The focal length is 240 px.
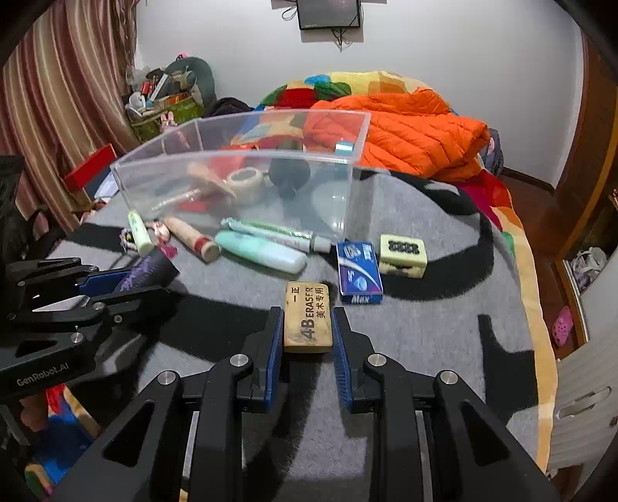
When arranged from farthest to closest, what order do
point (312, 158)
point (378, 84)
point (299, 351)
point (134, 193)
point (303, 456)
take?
1. point (378, 84)
2. point (134, 193)
3. point (312, 158)
4. point (299, 351)
5. point (303, 456)

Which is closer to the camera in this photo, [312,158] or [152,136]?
[312,158]

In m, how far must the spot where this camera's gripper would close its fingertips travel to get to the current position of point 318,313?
0.012

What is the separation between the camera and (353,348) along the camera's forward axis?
0.286 ft

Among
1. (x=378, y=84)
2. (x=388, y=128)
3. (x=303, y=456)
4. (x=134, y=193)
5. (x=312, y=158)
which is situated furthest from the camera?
(x=378, y=84)

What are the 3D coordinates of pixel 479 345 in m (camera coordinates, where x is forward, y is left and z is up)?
(0.111, -0.110, -0.055)

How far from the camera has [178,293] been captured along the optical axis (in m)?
0.152

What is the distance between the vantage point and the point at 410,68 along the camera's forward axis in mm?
1116

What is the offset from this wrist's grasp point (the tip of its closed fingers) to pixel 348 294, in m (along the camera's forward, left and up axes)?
(0.013, -0.026, 0.013)

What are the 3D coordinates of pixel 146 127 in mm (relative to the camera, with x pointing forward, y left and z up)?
(1375, 1235, 1017)

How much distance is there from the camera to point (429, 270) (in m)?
0.157

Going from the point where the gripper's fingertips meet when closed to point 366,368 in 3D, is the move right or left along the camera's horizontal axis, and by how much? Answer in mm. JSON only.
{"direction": "right", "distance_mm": 21}

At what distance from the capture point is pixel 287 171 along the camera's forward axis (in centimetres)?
14.7

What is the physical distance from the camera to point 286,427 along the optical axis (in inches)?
3.57

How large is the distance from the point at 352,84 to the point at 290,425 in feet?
3.156

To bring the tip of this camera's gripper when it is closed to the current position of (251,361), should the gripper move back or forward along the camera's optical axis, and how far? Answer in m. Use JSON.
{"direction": "back", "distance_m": 0.051}

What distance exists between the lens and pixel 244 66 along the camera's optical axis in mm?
1341

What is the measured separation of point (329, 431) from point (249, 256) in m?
0.119

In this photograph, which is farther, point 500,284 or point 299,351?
point 500,284

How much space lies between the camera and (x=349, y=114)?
238mm

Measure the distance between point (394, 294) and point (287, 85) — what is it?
0.921 meters

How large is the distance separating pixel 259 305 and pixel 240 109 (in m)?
1.077

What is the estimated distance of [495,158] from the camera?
1125mm

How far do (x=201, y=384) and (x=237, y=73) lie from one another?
6.617 feet

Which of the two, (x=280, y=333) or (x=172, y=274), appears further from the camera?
(x=172, y=274)

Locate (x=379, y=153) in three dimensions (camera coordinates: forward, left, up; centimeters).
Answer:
(43.0, -15.3, 20.7)

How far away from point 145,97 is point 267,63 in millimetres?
1051
